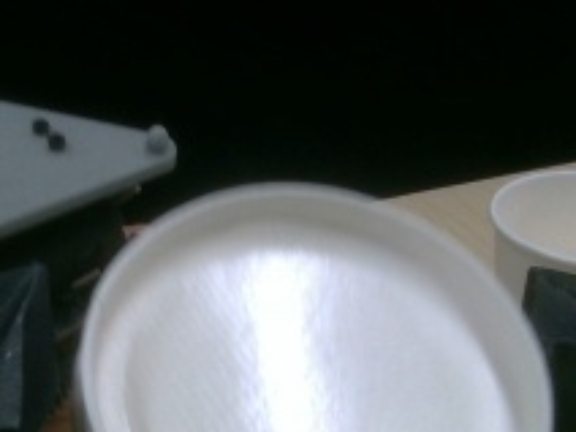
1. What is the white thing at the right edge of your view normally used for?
Holding drinks
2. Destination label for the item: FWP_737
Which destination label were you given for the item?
FWP_737
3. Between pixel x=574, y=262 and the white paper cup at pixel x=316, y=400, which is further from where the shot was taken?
pixel x=574, y=262
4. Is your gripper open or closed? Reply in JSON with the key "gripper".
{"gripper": "open"}
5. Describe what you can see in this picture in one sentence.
A large, round white object with a raised rim fills the foreground between dark gripper fingers, with a white cup on a light wooden surface to the right, a grey tapered plate at the left and a black background.
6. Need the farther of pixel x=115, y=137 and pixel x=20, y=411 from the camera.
pixel x=115, y=137
